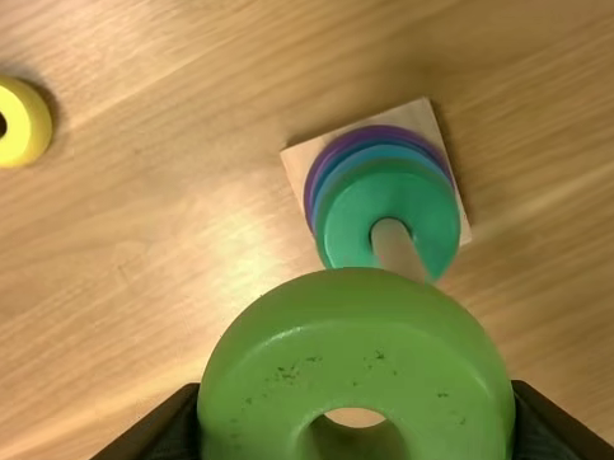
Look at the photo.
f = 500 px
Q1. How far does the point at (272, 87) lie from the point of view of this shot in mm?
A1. Approximately 276 millimetres

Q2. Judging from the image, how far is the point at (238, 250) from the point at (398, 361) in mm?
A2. Approximately 241 millimetres

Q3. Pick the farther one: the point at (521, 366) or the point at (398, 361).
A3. The point at (521, 366)

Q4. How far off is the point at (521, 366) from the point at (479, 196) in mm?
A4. Approximately 118 millimetres

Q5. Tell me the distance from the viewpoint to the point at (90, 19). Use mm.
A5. Approximately 274 millimetres

